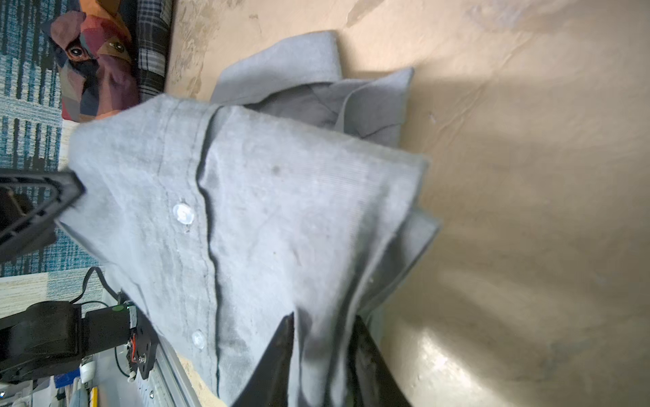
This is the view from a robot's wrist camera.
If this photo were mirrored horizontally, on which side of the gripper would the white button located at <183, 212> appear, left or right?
Right.
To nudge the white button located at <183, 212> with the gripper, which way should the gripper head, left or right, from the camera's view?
Left.
